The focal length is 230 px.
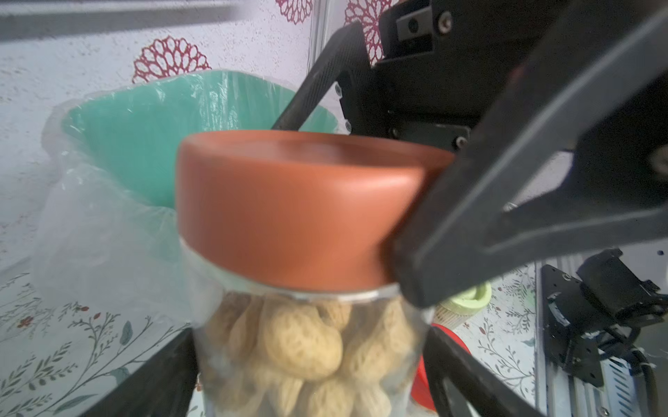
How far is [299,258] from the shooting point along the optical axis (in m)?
0.048

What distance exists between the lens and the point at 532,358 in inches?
14.03

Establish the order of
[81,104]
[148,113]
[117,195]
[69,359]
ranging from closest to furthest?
[117,195] → [81,104] → [148,113] → [69,359]

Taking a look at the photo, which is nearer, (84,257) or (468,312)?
(84,257)

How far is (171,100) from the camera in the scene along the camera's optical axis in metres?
0.279

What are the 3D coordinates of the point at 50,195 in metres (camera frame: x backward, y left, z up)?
(-0.151, 0.173, 0.007)

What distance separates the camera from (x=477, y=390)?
63mm

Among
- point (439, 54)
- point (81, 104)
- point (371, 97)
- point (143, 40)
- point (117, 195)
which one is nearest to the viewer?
point (439, 54)

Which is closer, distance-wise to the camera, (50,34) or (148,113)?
(148,113)

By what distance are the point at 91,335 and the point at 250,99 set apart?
373mm

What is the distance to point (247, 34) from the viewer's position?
556 millimetres

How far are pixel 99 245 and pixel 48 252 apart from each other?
0.047m

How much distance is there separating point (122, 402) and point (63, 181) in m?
0.161

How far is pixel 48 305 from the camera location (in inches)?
13.22

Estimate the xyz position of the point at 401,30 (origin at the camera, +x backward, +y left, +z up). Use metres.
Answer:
(-0.104, -0.037, 0.073)

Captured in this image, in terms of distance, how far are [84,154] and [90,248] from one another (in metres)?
0.068

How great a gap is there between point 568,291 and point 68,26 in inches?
35.28

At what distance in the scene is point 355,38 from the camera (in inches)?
4.17

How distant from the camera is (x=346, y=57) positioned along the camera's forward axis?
4.27 inches

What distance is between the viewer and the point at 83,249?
5.94 inches

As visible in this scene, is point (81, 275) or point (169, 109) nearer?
point (81, 275)

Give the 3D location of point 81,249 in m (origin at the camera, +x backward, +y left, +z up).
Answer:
(-0.151, 0.152, -0.026)

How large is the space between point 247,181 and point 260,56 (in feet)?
2.253
